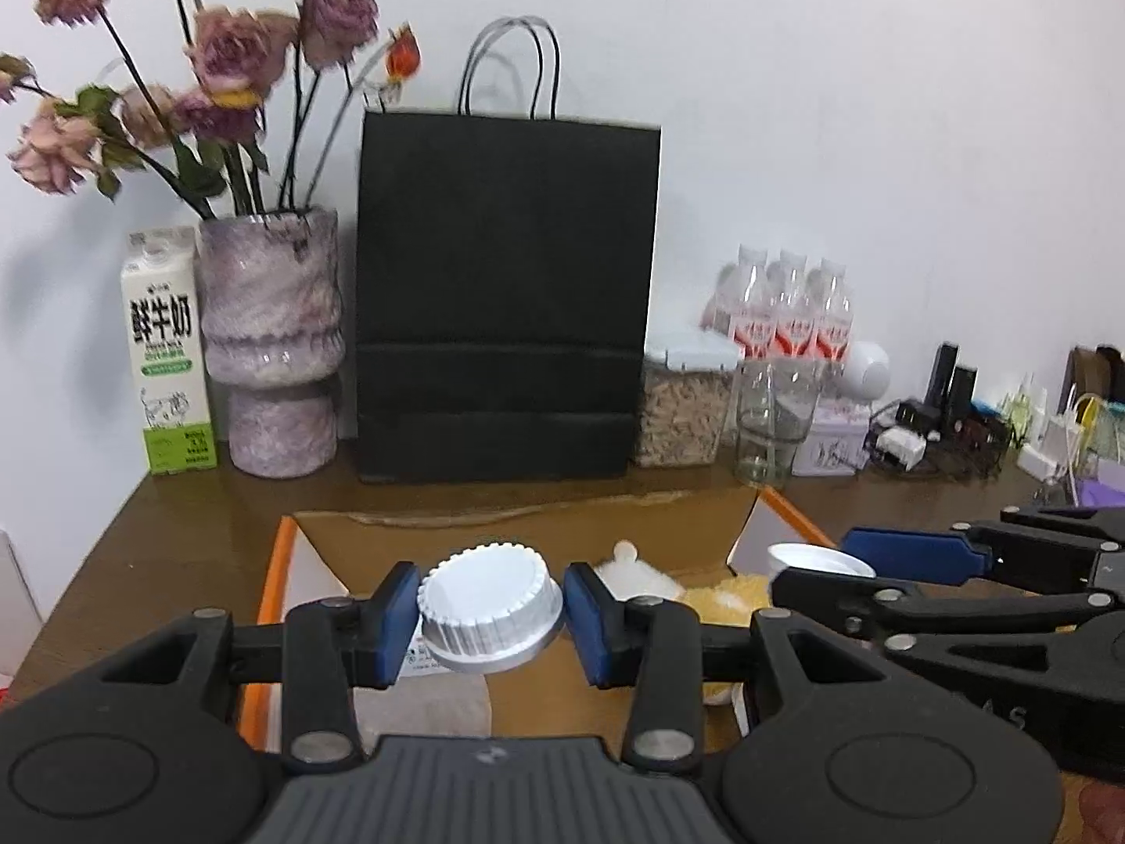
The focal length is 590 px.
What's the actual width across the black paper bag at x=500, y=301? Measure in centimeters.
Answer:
25.1 centimeters
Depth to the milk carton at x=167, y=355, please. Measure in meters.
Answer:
0.478 meters
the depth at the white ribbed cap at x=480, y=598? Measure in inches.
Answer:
5.4 inches
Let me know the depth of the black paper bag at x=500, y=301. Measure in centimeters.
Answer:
48.7 centimeters
